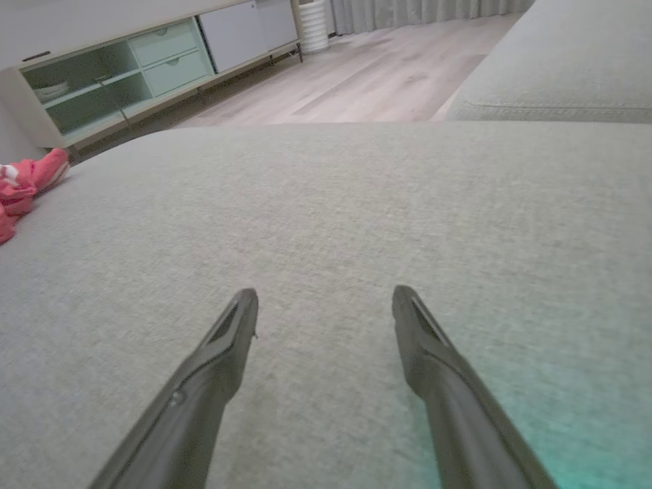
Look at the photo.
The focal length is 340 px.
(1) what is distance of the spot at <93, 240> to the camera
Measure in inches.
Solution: Around 8.4 in
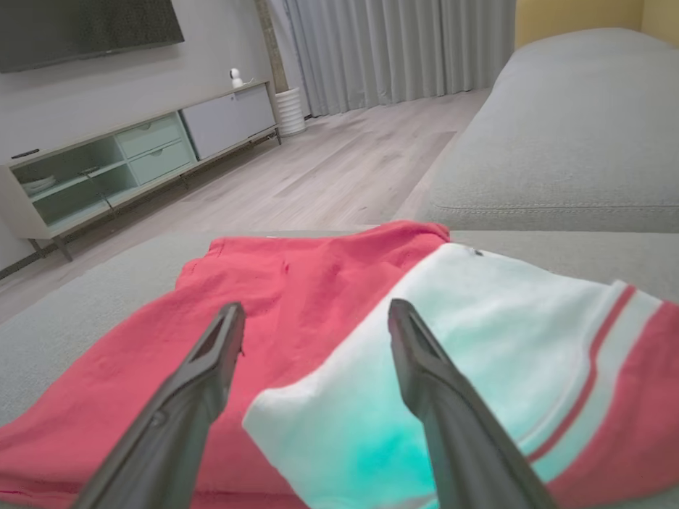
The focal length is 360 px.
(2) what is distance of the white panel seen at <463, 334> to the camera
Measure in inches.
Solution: Around 5.7 in
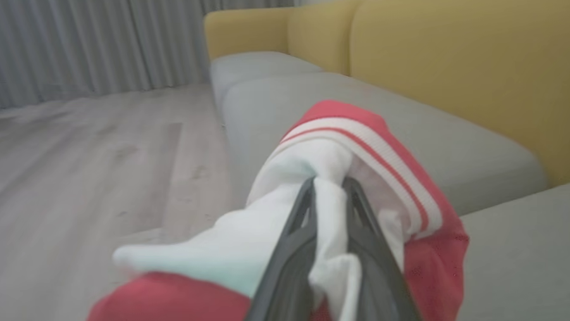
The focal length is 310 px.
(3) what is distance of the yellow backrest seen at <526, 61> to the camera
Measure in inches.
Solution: Around 23.0 in
